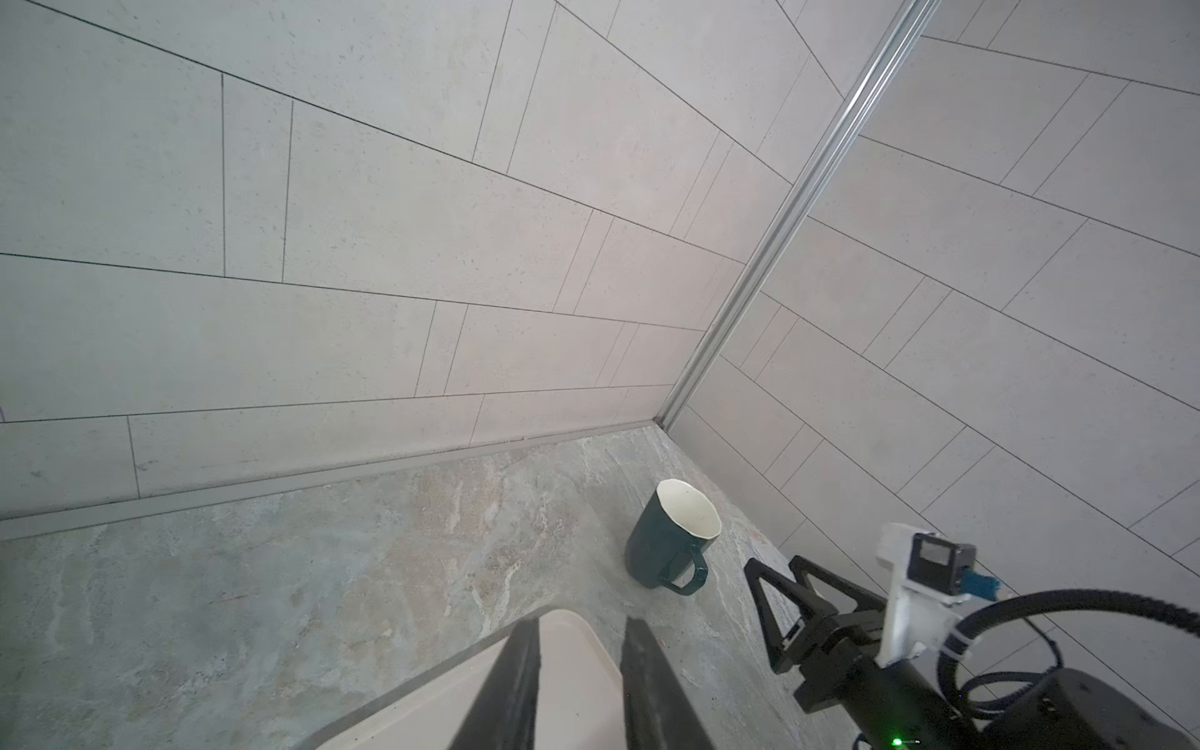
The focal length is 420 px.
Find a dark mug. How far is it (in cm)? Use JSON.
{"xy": [677, 529], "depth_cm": 46.1}
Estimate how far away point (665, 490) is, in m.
0.496
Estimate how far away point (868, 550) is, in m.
0.678
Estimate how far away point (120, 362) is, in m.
0.320
